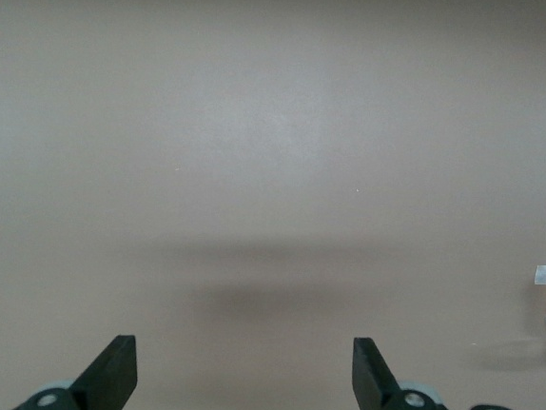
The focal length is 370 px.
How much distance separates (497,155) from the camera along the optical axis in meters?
0.56

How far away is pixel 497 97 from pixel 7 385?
2.914 ft

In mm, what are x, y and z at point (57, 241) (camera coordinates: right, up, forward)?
(-335, -56, 565)

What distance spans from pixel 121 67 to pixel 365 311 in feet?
1.73

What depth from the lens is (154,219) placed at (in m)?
0.56

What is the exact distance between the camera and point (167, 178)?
0.56m

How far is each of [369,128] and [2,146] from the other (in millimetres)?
558

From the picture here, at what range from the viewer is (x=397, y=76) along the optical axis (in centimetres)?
54.8

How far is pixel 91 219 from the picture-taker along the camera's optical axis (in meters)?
0.56

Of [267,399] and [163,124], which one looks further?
[267,399]

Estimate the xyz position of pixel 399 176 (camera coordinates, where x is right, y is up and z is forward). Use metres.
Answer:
(0.191, 0.043, 0.560)

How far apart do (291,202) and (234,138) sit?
12.9 cm

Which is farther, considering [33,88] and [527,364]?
[527,364]

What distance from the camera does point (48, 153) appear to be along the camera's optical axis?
554mm

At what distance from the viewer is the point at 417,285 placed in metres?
0.57

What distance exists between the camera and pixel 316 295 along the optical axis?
0.57m

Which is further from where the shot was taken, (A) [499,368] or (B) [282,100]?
(A) [499,368]

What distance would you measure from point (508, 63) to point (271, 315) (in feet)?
1.71

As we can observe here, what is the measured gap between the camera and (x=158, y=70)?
21.48 inches

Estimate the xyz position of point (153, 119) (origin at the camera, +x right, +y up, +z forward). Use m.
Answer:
(-0.180, 0.129, 0.551)

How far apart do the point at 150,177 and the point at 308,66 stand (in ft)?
0.95
